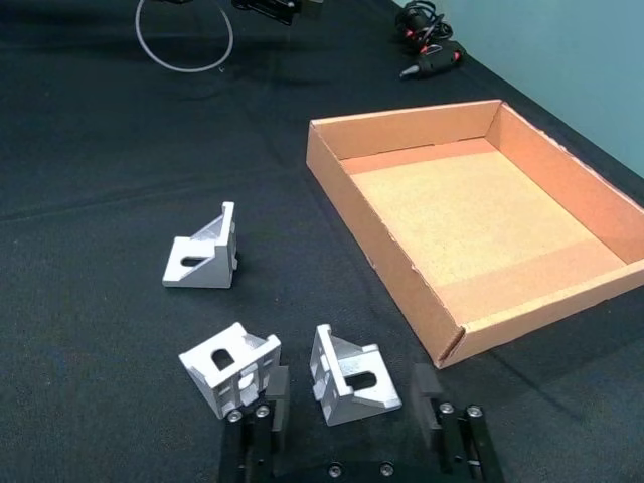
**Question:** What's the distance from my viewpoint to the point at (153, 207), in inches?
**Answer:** 11.0

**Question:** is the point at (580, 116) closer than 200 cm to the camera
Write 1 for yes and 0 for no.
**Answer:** 1

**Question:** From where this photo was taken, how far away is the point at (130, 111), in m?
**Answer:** 0.354

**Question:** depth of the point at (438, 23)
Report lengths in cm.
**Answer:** 49.2

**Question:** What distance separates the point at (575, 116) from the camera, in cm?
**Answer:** 71.3

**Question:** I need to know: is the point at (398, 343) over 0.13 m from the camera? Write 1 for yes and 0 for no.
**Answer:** 1

